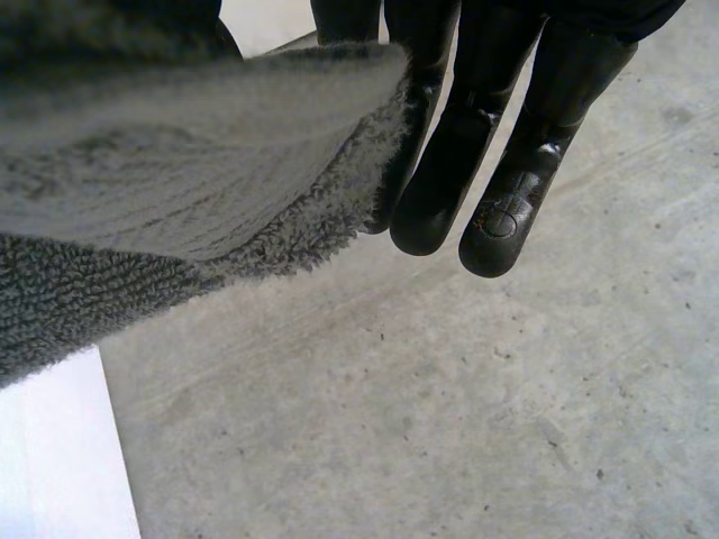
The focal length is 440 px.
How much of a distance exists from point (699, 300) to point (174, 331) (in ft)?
2.618

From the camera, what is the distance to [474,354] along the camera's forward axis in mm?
646

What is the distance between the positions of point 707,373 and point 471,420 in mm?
323

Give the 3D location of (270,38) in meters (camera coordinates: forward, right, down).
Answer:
(0.930, -0.180, -0.480)

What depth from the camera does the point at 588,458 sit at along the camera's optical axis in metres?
0.574

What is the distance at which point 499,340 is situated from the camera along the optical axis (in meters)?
0.648

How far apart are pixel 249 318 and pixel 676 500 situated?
2.062 feet

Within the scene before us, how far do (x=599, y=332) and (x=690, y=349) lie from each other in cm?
11.8

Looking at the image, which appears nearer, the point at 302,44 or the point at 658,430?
the point at 658,430

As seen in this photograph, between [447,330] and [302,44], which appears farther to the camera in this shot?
[302,44]

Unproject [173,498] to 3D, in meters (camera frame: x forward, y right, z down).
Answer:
(0.626, -0.260, 0.332)

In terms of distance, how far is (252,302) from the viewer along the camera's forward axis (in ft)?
2.378

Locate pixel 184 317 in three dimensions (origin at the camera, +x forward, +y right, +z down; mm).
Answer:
(731, -282, 85)

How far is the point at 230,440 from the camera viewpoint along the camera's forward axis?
2.120 feet

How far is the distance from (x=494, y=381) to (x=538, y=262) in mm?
198

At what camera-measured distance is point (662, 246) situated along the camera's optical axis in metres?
0.665

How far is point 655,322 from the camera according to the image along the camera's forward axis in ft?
2.052

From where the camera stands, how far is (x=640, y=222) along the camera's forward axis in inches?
26.96

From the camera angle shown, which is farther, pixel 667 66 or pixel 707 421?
pixel 667 66

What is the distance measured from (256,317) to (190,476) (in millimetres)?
249

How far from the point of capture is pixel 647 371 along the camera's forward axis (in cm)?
60.3
